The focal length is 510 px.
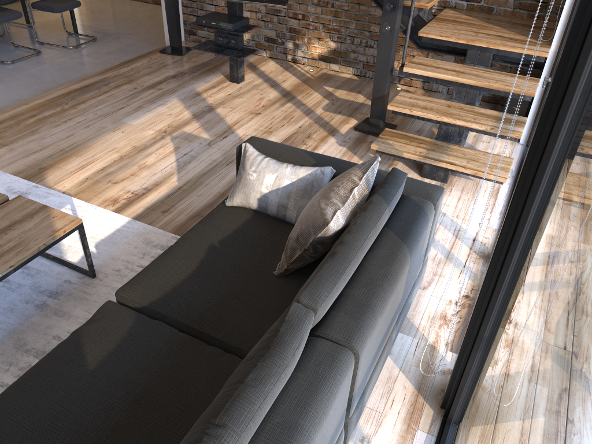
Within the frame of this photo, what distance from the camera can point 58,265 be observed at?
102 inches

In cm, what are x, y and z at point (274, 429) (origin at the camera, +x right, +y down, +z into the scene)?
(-5, 49, 126)

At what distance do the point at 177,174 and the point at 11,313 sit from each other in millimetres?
1384

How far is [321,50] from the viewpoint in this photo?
5042 millimetres

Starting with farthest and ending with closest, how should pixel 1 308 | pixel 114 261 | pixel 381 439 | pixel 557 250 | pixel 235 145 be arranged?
pixel 235 145, pixel 114 261, pixel 1 308, pixel 381 439, pixel 557 250

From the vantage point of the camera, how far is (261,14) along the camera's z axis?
513cm

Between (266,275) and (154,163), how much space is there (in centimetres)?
178

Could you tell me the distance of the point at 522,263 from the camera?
1097mm

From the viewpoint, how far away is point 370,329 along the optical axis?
158 centimetres

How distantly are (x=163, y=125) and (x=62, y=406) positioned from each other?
2785mm

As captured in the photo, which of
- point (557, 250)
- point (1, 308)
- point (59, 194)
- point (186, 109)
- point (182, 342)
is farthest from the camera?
point (186, 109)

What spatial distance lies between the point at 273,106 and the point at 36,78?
8.54 feet

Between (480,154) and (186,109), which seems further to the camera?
(186,109)

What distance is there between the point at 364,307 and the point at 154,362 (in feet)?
2.31

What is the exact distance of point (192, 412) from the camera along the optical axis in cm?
154

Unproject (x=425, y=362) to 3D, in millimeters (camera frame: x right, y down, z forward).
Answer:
(555, 566, 2191)

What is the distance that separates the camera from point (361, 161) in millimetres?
3611

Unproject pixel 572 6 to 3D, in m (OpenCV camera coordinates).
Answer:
(1.80, -1.46, 3.34)

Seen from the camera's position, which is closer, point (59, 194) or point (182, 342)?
point (182, 342)

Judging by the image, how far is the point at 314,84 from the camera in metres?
4.78

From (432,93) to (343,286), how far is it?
3572mm

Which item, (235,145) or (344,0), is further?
(344,0)

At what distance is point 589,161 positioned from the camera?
0.61 metres
